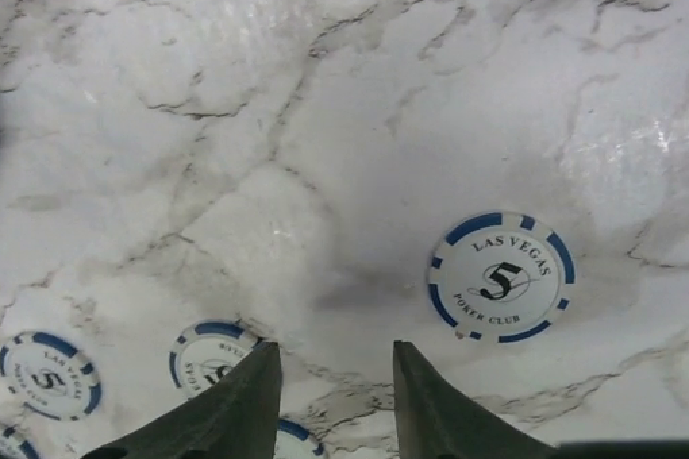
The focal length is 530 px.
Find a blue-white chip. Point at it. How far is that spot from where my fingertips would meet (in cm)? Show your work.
Where the fingertips would meet: at (337, 355), depth ≈ 14.9 cm
Blue-white chip: at (500, 274), depth ≈ 15.2 cm
Forward = object depth − fingertip depth = 15.2 − 14.9 = 0.3 cm
Right of the fingertips ≈ 4.7 cm
Down from the fingertips ≈ -2.3 cm
Distance = √(forward² + right² + down²) = √(0.3² + 4.7² + (-2.3)²) = 5.2 cm
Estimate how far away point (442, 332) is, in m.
0.16
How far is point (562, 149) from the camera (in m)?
0.13
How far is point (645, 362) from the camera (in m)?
0.16
